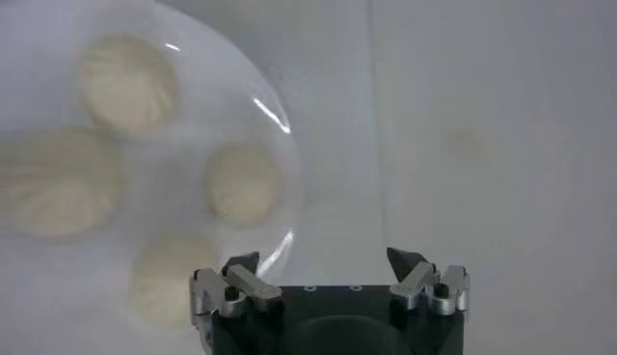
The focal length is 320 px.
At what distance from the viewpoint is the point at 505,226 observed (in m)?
0.401

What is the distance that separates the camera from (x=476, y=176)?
0.427 metres

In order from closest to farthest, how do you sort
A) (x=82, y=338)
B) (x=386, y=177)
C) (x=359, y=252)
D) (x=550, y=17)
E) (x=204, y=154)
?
(x=82, y=338) → (x=204, y=154) → (x=550, y=17) → (x=359, y=252) → (x=386, y=177)

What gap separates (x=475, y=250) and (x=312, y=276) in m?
0.224

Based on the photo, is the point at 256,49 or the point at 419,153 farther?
the point at 419,153

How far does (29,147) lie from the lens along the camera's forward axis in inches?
9.14

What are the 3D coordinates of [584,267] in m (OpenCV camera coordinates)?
(0.299, 0.092, 0.343)

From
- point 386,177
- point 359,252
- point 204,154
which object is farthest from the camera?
point 386,177

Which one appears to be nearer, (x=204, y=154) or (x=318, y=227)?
(x=204, y=154)

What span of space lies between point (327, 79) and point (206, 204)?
0.257 meters

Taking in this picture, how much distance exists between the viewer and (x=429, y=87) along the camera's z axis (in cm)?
47.3

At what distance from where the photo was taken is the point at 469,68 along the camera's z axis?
1.409 feet

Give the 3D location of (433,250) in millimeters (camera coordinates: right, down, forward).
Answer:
(183, 100, 474)

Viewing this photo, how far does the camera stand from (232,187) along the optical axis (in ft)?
1.133

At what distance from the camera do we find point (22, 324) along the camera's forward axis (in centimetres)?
22.3

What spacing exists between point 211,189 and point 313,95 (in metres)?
0.202

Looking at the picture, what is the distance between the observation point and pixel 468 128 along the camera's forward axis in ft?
1.421

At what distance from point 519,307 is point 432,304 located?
0.325 meters

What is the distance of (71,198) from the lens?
0.231 m

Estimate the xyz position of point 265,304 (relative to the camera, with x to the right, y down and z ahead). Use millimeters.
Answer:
(-21, 56, 147)

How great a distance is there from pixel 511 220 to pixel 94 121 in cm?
46.3

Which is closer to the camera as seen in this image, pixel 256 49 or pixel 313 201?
pixel 256 49

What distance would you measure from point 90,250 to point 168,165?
0.314 ft
